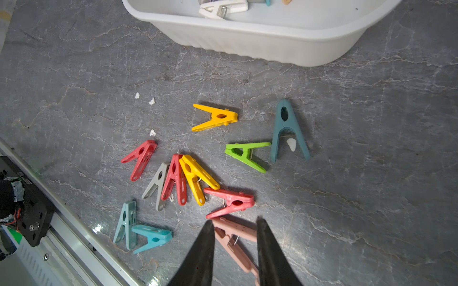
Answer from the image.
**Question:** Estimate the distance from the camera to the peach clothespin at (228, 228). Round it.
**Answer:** The camera is 16 cm from the peach clothespin at (228, 228).

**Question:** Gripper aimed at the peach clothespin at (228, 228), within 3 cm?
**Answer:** no

